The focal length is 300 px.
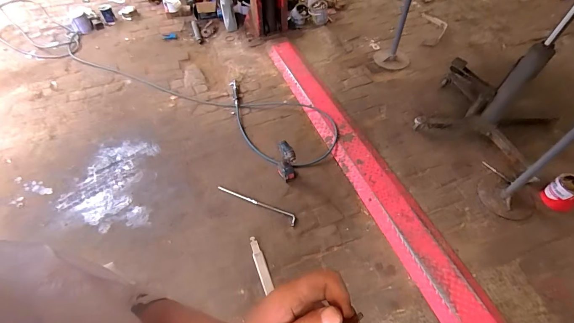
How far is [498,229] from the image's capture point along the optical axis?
5.240 feet

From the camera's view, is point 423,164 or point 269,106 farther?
point 269,106

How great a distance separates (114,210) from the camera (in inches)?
65.45

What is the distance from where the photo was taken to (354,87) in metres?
2.361

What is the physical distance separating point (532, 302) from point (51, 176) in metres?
2.605

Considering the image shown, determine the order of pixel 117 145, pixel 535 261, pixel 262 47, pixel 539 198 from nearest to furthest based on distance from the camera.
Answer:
1. pixel 535 261
2. pixel 539 198
3. pixel 117 145
4. pixel 262 47

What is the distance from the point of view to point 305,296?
240 millimetres

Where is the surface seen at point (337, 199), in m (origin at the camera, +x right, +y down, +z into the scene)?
(0.290, 0.215, 1.726)

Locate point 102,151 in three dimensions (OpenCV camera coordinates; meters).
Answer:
(-1.155, -0.062, 1.885)

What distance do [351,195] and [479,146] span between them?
2.876 ft

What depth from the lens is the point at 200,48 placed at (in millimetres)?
2677

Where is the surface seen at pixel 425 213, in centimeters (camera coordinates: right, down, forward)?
(75.1, 28.2, 164.0)

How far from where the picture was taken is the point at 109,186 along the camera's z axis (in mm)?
1755

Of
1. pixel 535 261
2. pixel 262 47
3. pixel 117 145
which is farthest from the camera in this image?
pixel 262 47

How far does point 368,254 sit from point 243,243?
648mm

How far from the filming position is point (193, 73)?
2.381 meters

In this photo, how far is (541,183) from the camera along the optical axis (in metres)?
1.721

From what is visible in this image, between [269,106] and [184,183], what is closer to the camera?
[184,183]

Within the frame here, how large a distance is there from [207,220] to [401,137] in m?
1.343

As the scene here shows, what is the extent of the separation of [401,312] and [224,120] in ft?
5.111

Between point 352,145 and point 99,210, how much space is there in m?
1.514

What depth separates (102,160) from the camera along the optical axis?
1.855 metres

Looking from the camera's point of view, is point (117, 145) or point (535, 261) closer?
point (535, 261)
